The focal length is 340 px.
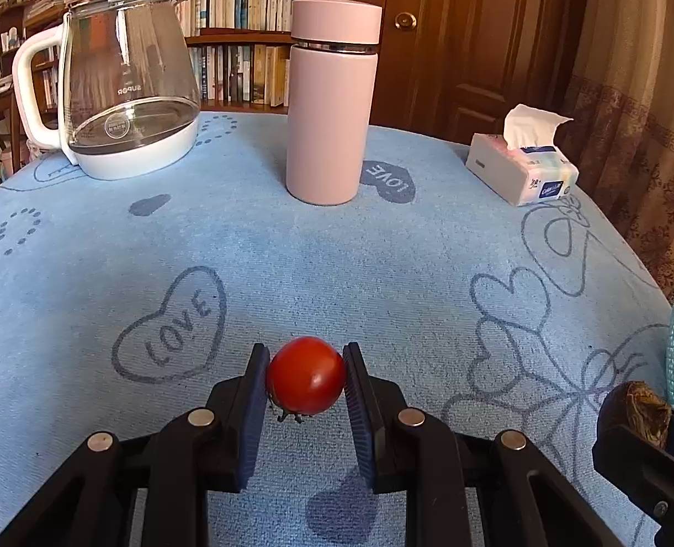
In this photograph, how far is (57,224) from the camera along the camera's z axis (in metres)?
0.200

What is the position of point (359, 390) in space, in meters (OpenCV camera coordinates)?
(0.007, 0.034, 0.094)

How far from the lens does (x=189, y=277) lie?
7.52 inches

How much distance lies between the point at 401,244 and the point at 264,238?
97 mm

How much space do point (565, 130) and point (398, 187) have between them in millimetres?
877

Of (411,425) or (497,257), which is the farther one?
(497,257)

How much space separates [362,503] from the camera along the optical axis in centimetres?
11.9

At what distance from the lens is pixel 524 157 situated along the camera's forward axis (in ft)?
1.005

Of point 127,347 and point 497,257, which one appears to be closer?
point 127,347

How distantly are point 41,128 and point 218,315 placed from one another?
30.1cm

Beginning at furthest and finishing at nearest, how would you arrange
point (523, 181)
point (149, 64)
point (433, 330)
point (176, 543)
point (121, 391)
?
point (523, 181)
point (149, 64)
point (433, 330)
point (121, 391)
point (176, 543)

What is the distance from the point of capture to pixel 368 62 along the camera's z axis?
201 mm

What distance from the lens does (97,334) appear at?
15.0 centimetres

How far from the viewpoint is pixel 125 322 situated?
0.160 meters

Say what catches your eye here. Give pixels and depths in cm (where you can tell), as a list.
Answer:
- tissue box [521, 167]: 29.9 cm
- small red tomato [306, 374]: 10.4 cm
- pink flask [331, 107]: 21.8 cm
- glass kettle [127, 85]
- blue tablecloth [88, 245]: 19.3 cm

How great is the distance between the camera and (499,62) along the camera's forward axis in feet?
2.975

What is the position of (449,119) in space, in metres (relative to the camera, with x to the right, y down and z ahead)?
(0.414, -0.548, 1.086)

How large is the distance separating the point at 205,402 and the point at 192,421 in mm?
75
